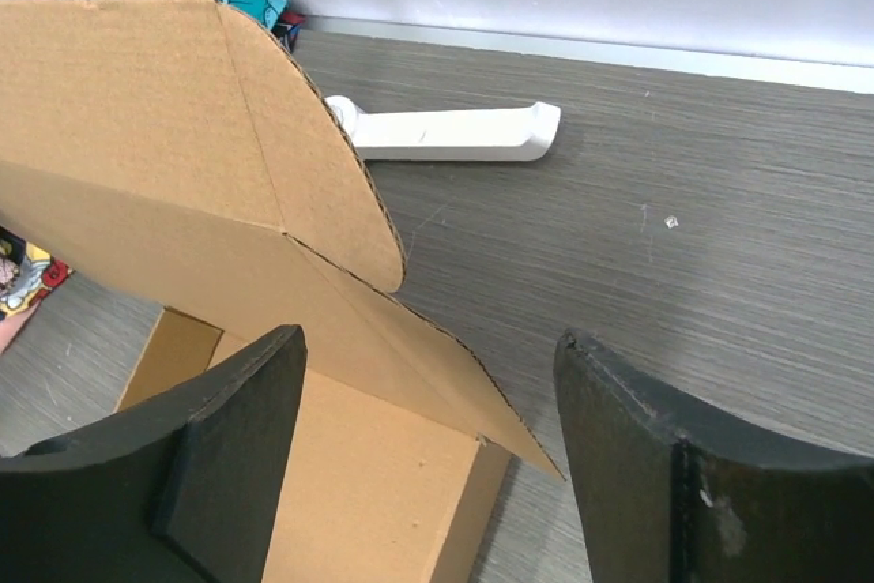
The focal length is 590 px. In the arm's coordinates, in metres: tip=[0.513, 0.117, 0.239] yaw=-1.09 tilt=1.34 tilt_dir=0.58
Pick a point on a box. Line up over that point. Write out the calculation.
Box: pixel (120, 117)
Where the gripper would land: (575, 454)
Gap right in the picture ~ -0.075 m
Gap up in the picture ~ 0.061 m
Picture right, in the arm's axes = (cos(yaw), sin(yaw)) = (cos(-1.09), sin(-1.09)) = (0.462, -0.887)
Picture up, in the arm's axes = (-sin(yaw), cos(yaw)) = (0.887, 0.462)
Move = gap right * picture right + gap up * picture up = -0.075 * (0.462, -0.887) + 0.061 * (0.887, 0.462) = (0.019, 0.095) m
New position = tip + move = (0.513, 0.117) + (0.019, 0.095) = (0.532, 0.212) m
Distance to move = sqrt(0.019**2 + 0.095**2) = 0.097 m
Lined up before the move (within 0.02 m)? 0.097 >= 0.02, so no
